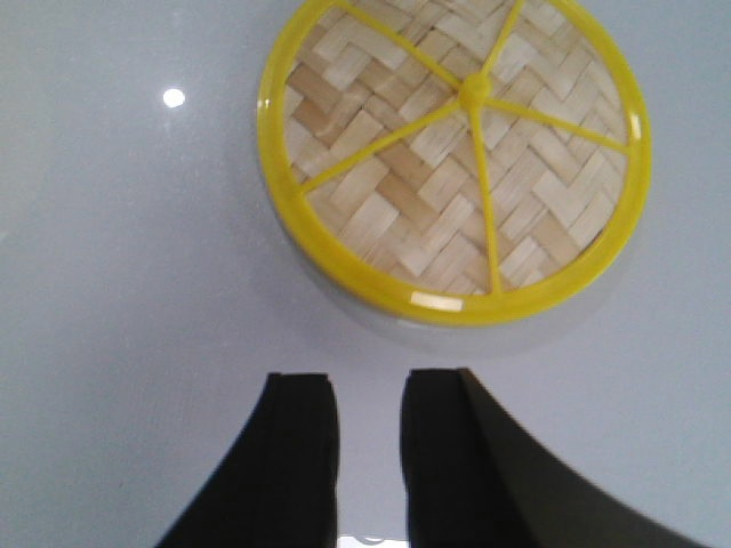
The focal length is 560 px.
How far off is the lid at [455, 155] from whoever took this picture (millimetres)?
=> ~284 mm
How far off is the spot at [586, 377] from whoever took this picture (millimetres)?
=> ~301 mm
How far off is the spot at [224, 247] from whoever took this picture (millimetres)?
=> ~296 mm
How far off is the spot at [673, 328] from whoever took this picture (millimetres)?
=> ~313 mm
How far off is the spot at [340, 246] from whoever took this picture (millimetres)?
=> ~280 mm
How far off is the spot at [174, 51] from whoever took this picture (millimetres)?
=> ~323 mm
